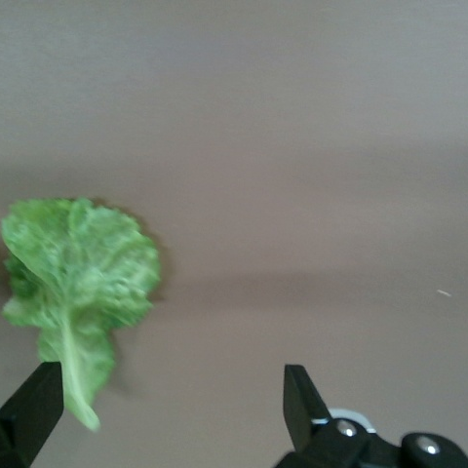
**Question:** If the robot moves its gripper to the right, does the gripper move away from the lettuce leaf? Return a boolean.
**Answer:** true

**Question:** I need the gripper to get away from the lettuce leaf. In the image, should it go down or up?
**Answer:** down

